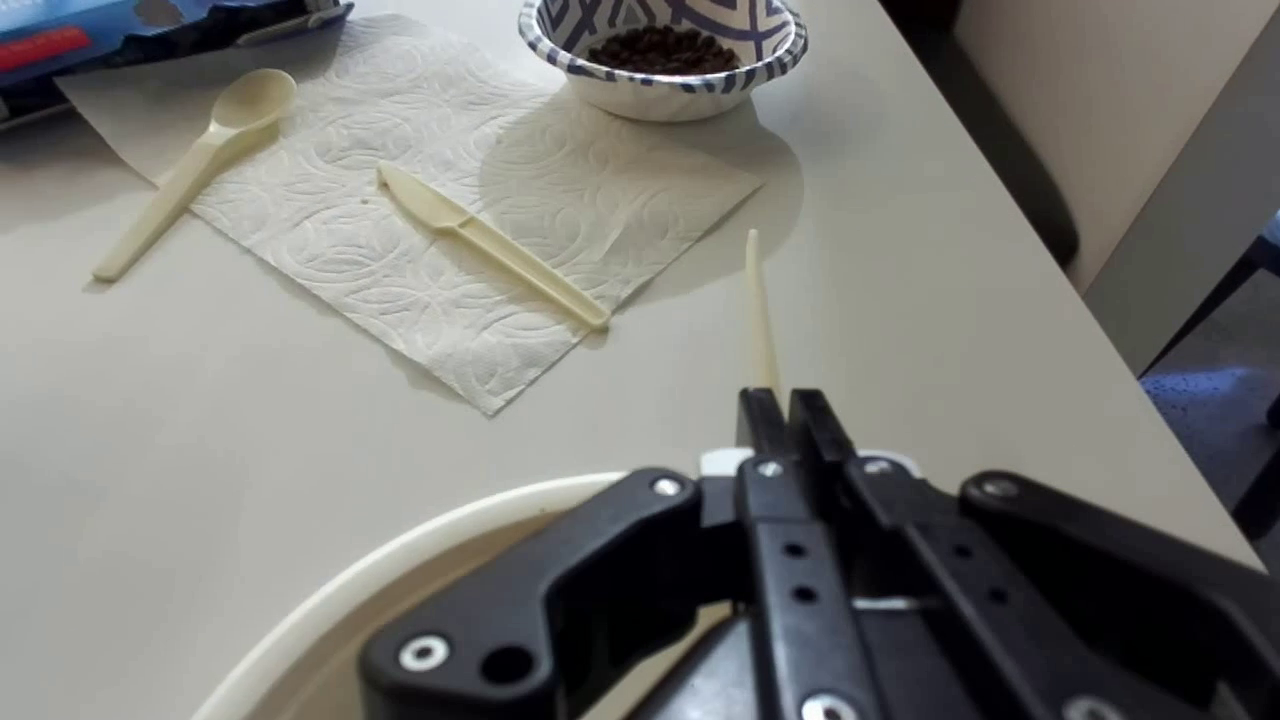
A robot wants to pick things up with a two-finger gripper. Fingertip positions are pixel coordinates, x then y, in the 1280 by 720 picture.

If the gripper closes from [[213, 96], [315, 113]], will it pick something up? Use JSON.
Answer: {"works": true}

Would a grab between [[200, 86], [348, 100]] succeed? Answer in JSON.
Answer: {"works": false, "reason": "blocked"}

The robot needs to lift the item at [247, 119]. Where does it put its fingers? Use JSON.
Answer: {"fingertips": [[181, 143], [268, 153]]}

